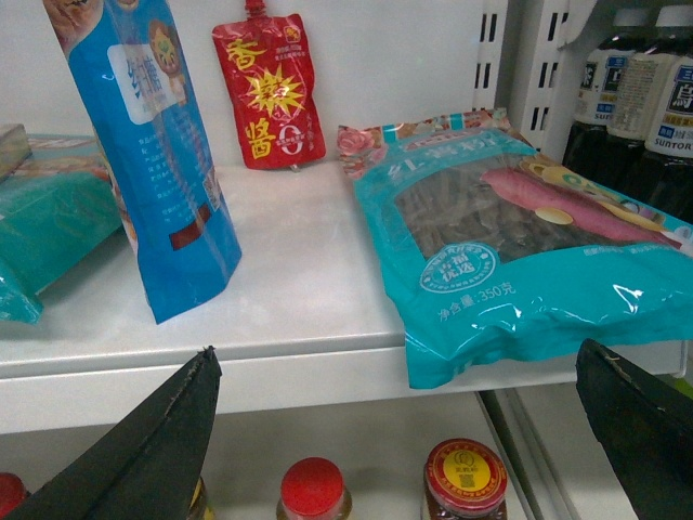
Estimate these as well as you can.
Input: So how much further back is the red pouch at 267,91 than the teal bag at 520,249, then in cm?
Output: 22.4 cm
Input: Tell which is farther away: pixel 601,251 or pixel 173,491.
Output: Pixel 601,251
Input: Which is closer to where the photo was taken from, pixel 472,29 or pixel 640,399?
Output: Pixel 640,399
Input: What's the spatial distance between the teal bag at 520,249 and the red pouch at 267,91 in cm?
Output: 34.1 cm
